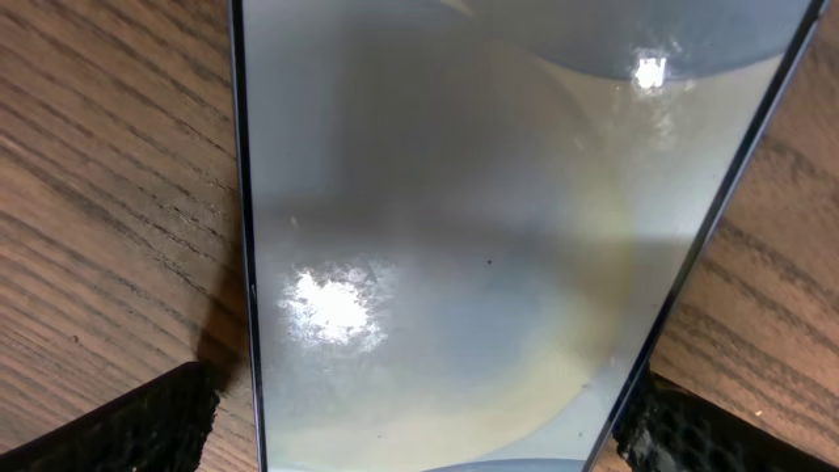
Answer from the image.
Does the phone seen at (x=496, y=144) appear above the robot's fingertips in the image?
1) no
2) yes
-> 2
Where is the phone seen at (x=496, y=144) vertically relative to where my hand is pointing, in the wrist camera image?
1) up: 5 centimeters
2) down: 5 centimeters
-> 1
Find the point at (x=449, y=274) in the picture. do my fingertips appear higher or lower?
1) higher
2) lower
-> 2
